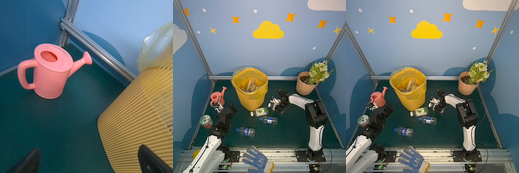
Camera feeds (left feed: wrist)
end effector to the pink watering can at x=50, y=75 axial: 17.0 centimeters
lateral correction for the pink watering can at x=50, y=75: left
